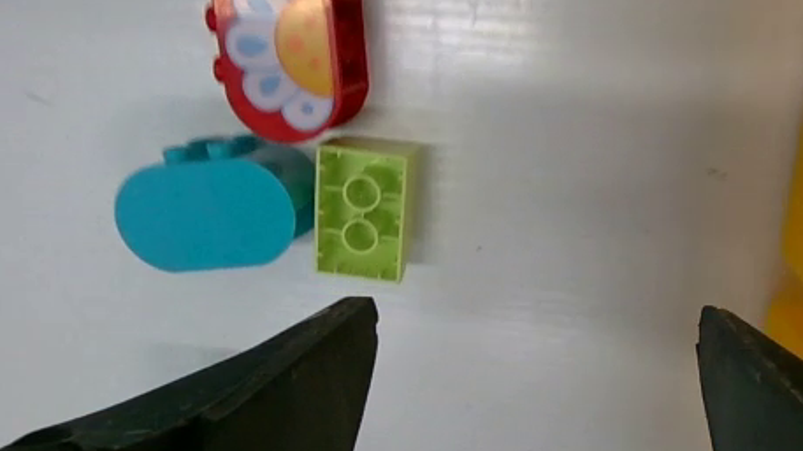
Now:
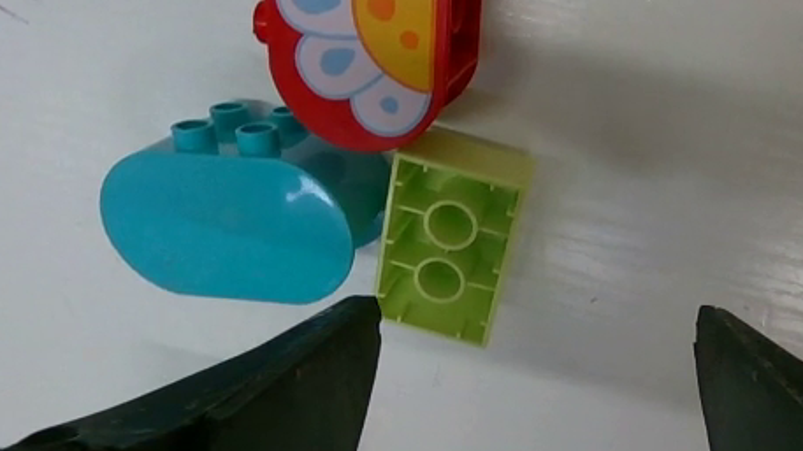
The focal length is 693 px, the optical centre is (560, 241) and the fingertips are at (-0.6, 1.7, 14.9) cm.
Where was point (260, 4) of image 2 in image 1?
[217, 57]
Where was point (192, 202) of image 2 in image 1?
[181, 197]
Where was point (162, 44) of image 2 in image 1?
[148, 101]
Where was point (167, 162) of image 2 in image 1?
[161, 171]
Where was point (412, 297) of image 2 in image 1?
[342, 253]
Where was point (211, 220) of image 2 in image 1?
[195, 210]
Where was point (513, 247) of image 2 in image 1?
[408, 206]
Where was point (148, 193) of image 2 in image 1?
[149, 197]
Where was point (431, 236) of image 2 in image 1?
[349, 203]
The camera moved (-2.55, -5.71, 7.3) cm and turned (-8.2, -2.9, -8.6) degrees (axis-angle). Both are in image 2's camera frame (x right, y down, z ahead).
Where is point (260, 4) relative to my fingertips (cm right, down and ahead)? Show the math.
In image 1: (217, 57)
Lens distortion: small
Without the rotation = (217, 57) rotated by (8.2, 2.9, 8.6) degrees = (282, -98)
Shift in y = -98 − 4 = -102 px
Pixels from centre = -98 − 241 = -339 px
Depth = (focal length × move down − pixels from centre × move ahead) / shift = (693 × (-5.71) − (-339) × 7.3) / (-102) = (-3957.03 − (-2474.7)) / (-102) = -1482.33 / (-102) = 14.5 cm
Right of the camera = (x − centre x) × depth / focal length = (260 − 560) × 14.5 / 693 = -6.3 cm
Down from the camera = (y − centre y) × depth / focal length = (4 − 241) × 14.5 / 693 = -5.0 cm
From the fingertips = (right, down, depth) − fingertips = (-6.3, -5.0, 14.5) − (-0.6, 1.7, 14.9) = (-5.7, -6.7, -0.4) cm
If I closed now, would that point be between the fingertips? no
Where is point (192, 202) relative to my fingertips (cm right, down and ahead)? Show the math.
In image 1: (181, 197)
Lens distortion: small
Without the rotation = (181, 197) rotated by (8.2, 2.9, 8.6) degrees = (235, 44)
Shift in y = 44 − 202 = -158 px
Pixels from centre = 44 − 241 = -197 px
Depth = (focal length × move down − pixels from centre × move ahead) / shift = (693 × (-5.71) − (-197) × 7.3) / (-158) = (-3957.03 − (-1438.1)) / (-158) = -2518.93 / (-158) = 15.9 cm
Right of the camera = (x − centre x) × depth / focal length = (192 − 560) × 15.9 / 693 = -8.4 cm
Down from the camera = (y − centre y) × depth / focal length = (202 − 241) × 15.9 / 693 = -0.9 cm
From the fingertips = (right, down, depth) − fingertips = (-8.4, -0.9, 15.9) − (-0.6, 1.7, 14.9) = (-7.8, -2.6, 1.0) cm
If I closed now, would that point be between the fingertips? no
